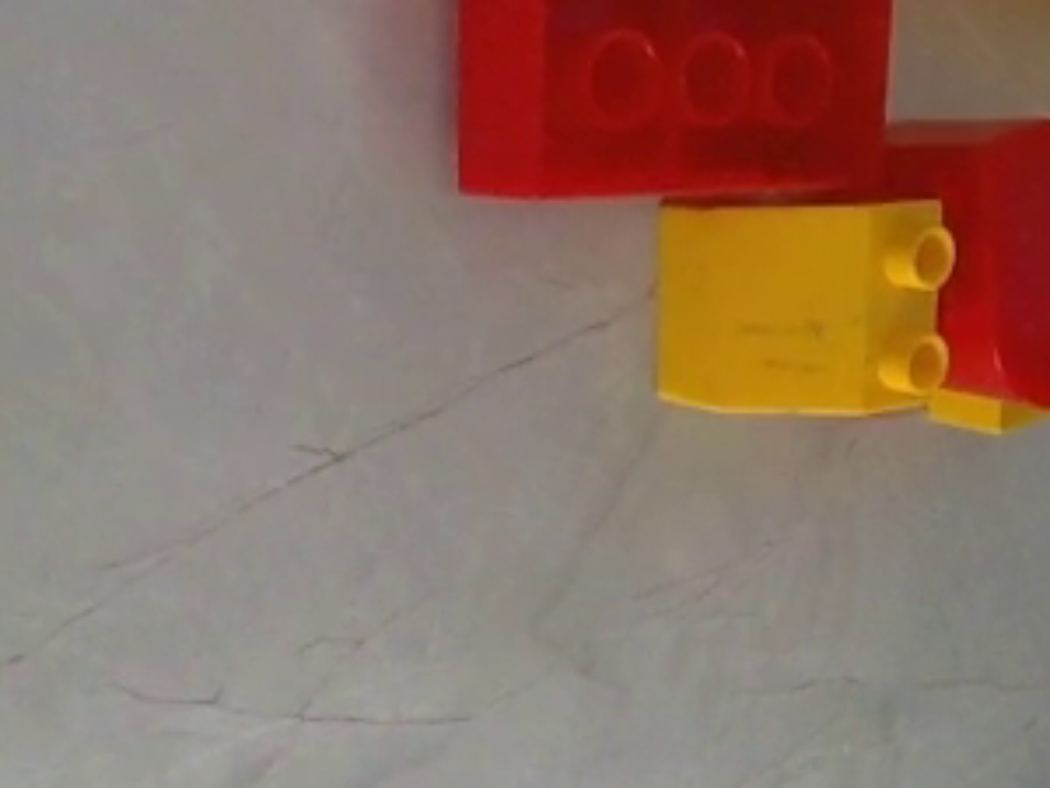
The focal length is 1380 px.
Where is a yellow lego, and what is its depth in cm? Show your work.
Pixel: (796, 309)
Endpoints: (659, 309), (932, 309)
Size in pixels = 932 - 659 = 273 px
Physical size: about 4.1 cm
Distance = focal length * physical size / size in pixels = 1380 * 4.1 / 273 = 20.7 cm
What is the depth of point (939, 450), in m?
0.26
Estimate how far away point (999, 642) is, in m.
0.28
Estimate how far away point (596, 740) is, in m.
0.23
